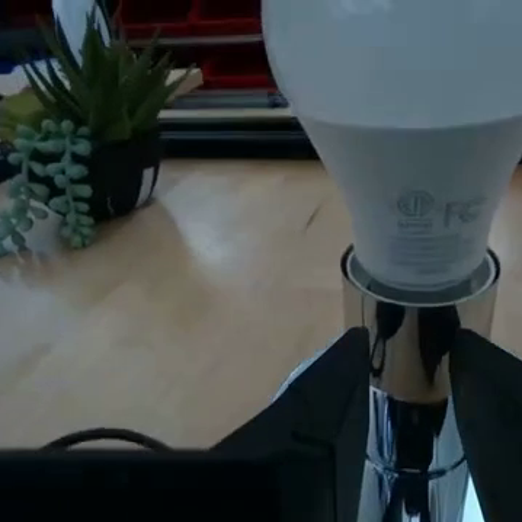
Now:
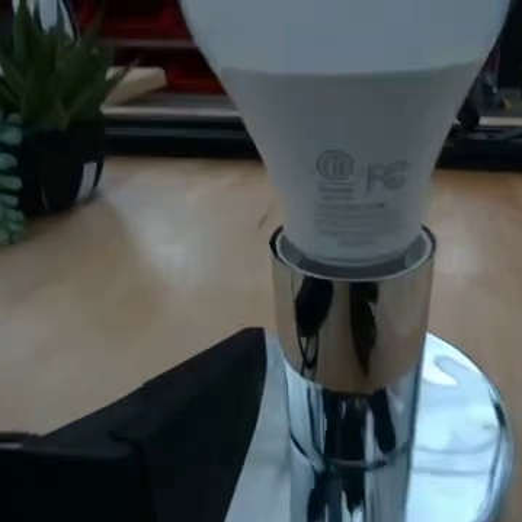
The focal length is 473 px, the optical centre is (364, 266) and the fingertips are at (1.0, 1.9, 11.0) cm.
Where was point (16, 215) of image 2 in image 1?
[88, 221]
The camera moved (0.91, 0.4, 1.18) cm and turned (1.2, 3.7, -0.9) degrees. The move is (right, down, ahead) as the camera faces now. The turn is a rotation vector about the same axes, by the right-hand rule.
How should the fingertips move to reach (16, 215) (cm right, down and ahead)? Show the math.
In image 1: (88, 221)
Lens distortion: small
With the camera's turn undone = (88, 221) rotated by (-1.2, -3.7, 0.9) degrees = (47, 225)
Disparity in x = 47 - 16 = 31 px
Pixels from centre = 47 - 364 = -317 px
Depth = (focal length * move right - pixels from centre * move ahead) / disparity = (473 * 0.91 - (-317) * 1.18) / 31 = (430.43 - (-374.06)) / 31 = 804.49 / 31 = 26.0 cm
Right of the camera ~ -19.4 cm
Down from the camera ~ -2.8 cm
Offset = (right, down, depth) - fingertips = (-19.4, -2.8, 26.0) - (1.0, 1.9, 11.0) = (-20.4, -4.7, 15.0) cm
Would closing now pinch that exact spot? no
